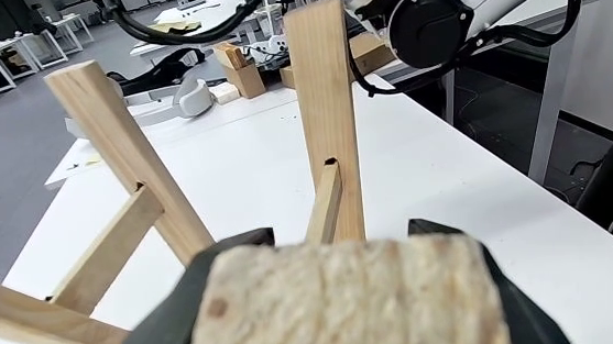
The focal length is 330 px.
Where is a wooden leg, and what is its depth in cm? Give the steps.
Location: (329, 79)
Opposite edges: (302, 124), (354, 118)
Apparent size = sqrt((354 - 302)**2 + (124 - 118)**2) = 52 px
Physical size ~ 3.3 cm
Depth = focal length * physical size / apparent size = 330 * 3.3 / 52 = 20.9 cm
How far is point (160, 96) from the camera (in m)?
0.80
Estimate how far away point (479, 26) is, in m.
0.29
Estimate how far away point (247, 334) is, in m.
0.06
